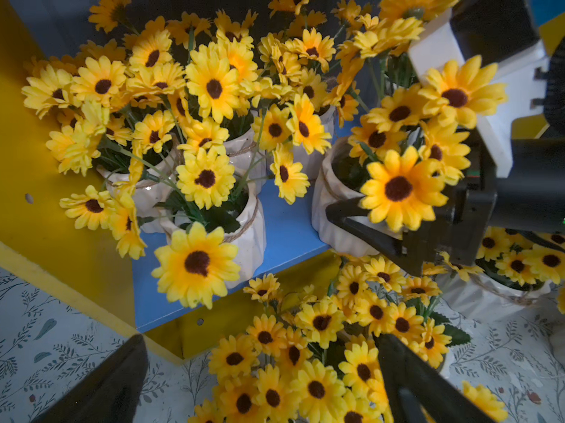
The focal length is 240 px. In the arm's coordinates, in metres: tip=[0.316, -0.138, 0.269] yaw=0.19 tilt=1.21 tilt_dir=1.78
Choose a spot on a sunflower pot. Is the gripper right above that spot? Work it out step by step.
Sunflower pot: at (248, 237)
Spot straight below the gripper: (271, 389)
Error right in the image ≈ -0.013 m
Error up in the image ≈ 0.090 m
Image right, in the arm's axes = (cos(yaw), sin(yaw)) = (cos(0.19), sin(0.19)) = (0.982, 0.189)
Image up, in the arm's axes = (-sin(yaw), cos(yaw)) = (-0.189, 0.982)
Move = error right × image right + error up × image up = -0.013 × (0.982, 0.189) + 0.090 × (-0.189, 0.982) = (-0.030, 0.086) m
Target = tip + move = (0.316, -0.138) + (-0.030, 0.086) = (0.286, -0.052) m
Length of the move = √((-0.030)² + 0.086²) = 0.091 m
Lined up (within 0.02 m)? 0.091 ≥ 0.02, so no
